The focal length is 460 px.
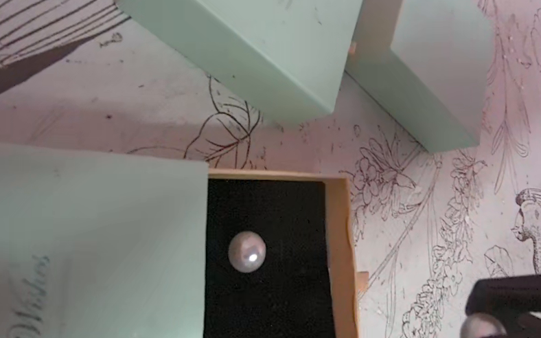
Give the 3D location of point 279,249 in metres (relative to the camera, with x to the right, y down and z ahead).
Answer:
(0.005, 0.029, 0.192)

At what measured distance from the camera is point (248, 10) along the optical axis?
0.567ft

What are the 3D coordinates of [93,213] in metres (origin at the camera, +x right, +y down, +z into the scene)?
(-0.048, 0.011, 0.135)

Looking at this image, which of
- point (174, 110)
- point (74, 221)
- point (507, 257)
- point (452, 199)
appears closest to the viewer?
point (74, 221)

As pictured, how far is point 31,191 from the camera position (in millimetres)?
126

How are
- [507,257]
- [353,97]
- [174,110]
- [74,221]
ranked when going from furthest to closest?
[507,257] > [353,97] > [174,110] > [74,221]

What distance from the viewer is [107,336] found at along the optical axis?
0.442 ft

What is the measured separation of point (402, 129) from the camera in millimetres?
282

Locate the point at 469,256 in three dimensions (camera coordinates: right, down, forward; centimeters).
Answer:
(13.7, 5.5, 31.2)

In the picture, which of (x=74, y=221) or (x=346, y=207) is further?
(x=346, y=207)

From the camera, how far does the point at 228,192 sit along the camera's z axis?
0.178 meters

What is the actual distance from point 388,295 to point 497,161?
16.5 centimetres

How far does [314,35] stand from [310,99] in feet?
0.087

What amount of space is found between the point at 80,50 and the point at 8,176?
6.3cm

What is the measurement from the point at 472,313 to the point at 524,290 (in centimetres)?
1.8

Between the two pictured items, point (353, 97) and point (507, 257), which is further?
point (507, 257)

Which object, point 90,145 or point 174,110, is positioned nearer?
point 90,145

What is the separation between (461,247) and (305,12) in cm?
19.6

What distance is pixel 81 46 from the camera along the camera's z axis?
6.74 inches

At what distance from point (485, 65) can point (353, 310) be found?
179mm

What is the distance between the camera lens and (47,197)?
0.420ft

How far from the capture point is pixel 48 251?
0.419ft

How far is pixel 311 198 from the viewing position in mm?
205
